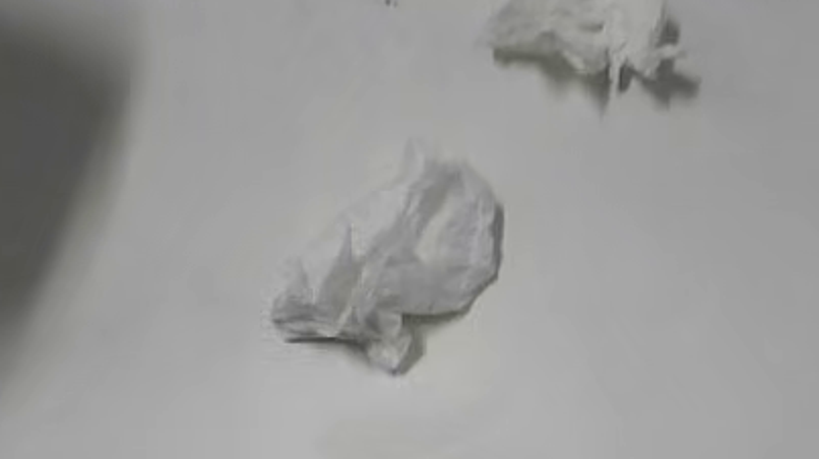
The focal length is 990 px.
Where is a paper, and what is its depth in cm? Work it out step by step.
Pixel: (411, 252)
Opposite edges: (325, 340), (484, 180)
Apparent span = sqrt((484 - 325)**2 + (340 - 180)**2) = 226 px
True span ~ 6.7 cm
Depth = focal length * true span / apparent span = 990 * 6.7 / 226 = 29.3 cm
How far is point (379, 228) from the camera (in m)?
0.28
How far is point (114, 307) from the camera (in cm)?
31.7
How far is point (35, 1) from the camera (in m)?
0.35
